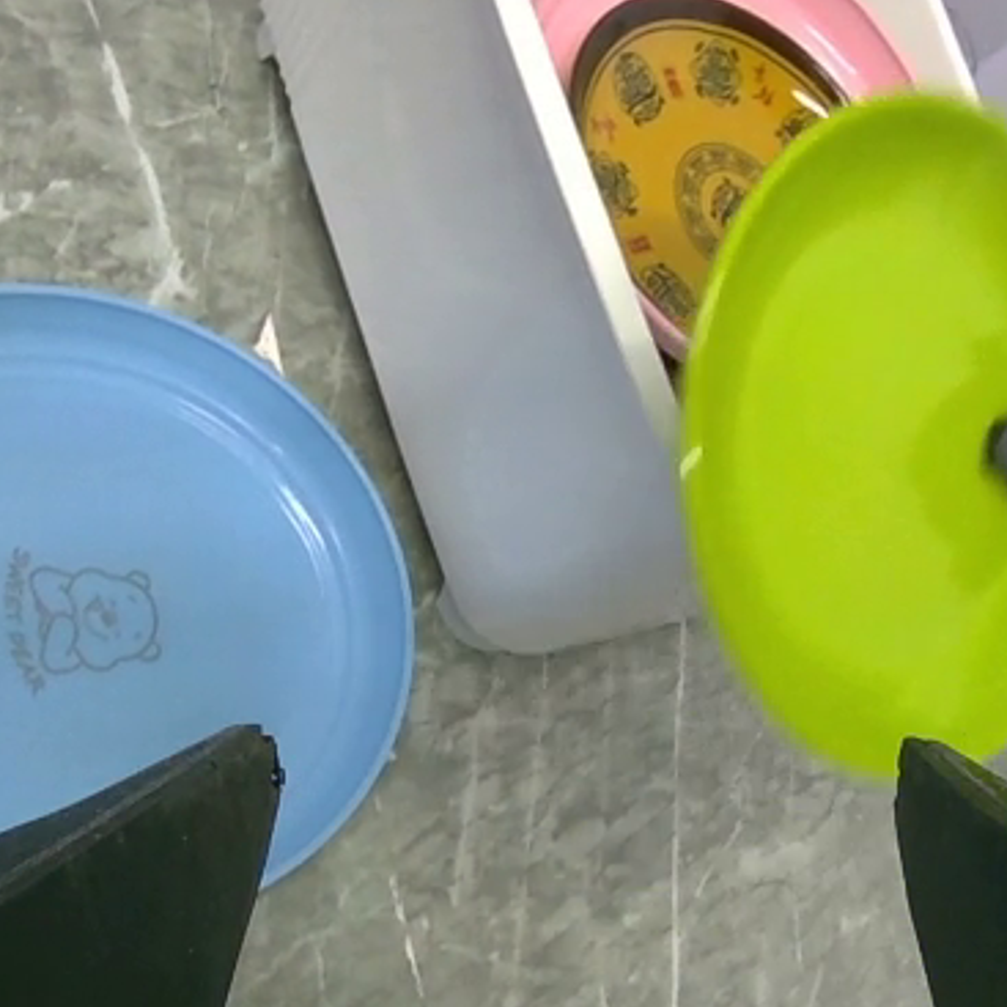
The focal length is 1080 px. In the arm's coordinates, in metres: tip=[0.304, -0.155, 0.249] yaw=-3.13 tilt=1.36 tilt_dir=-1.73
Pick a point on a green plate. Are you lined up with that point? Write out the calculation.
Green plate: pixel (915, 286)
Going straight down, the gripper lands at: (112, 936)
Gap right in the picture: about 0.089 m
Gap up in the picture: about 0.132 m
Picture right, in the arm's axes = (cos(yaw), sin(yaw)) = (cos(-3.13), sin(-3.13)) = (-1.000, -0.012)
Picture up, in the arm's axes = (-sin(yaw), cos(yaw)) = (0.012, -1.000)
Move = gap right * picture right + gap up * picture up = 0.089 * (-1.000, -0.012) + 0.132 * (0.012, -1.000) = (-0.087, -0.133) m
New position = tip + move = (0.304, -0.155) + (-0.087, -0.133) = (0.217, -0.288) m
Length of the move = sqrt((-0.087)^2 + (-0.133)^2) = 0.159 m
Lined up (within 0.02 m)? 0.159 >= 0.02, so no
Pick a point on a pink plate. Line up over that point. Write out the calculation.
Pink plate: pixel (830, 20)
Going straight down, the gripper lands at: (112, 936)
Gap right in the picture: about 0.147 m
Gap up in the picture: about 0.341 m
Picture right, in the arm's axes = (cos(yaw), sin(yaw)) = (cos(-3.13), sin(-3.13)) = (-1.000, -0.012)
Picture up, in the arm's axes = (-sin(yaw), cos(yaw)) = (0.012, -1.000)
Move = gap right * picture right + gap up * picture up = 0.147 * (-1.000, -0.012) + 0.341 * (0.012, -1.000) = (-0.143, -0.343) m
New position = tip + move = (0.304, -0.155) + (-0.143, -0.343) = (0.161, -0.498) m
Length of the move = sqrt((-0.143)^2 + (-0.343)^2) = 0.372 m
Lined up before moving (within 0.02 m)? 0.372 >= 0.02, so no
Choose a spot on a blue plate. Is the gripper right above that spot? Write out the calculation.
Blue plate: pixel (67, 541)
Going straight down, the gripper lands at: (112, 936)
Gap right in the picture: about -0.040 m
Gap up in the picture: about 0.117 m
Picture right, in the arm's axes = (cos(yaw), sin(yaw)) = (cos(-3.13), sin(-3.13)) = (-1.000, -0.012)
Picture up, in the arm's axes = (-sin(yaw), cos(yaw)) = (0.012, -1.000)
Move = gap right * picture right + gap up * picture up = -0.040 * (-1.000, -0.012) + 0.117 * (0.012, -1.000) = (0.041, -0.117) m
New position = tip + move = (0.304, -0.155) + (0.041, -0.117) = (0.345, -0.272) m
Length of the move = sqrt(0.041^2 + (-0.117)^2) = 0.124 m
Lined up (within 0.02 m)? 0.124 >= 0.02, so no
